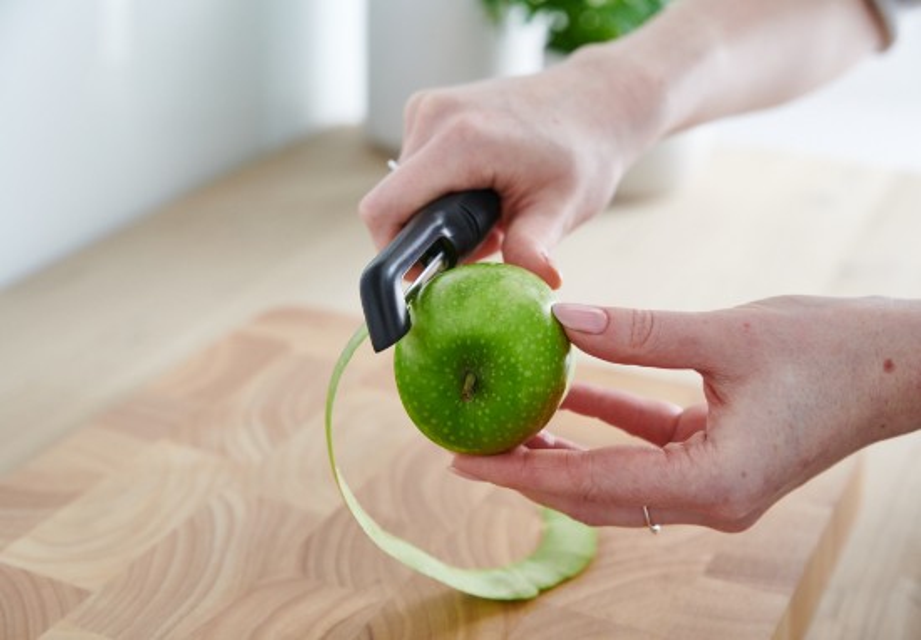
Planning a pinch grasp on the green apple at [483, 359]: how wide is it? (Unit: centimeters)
roughly 7.0 cm
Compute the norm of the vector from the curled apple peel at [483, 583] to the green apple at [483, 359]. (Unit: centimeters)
Straight line: 11.9 cm.
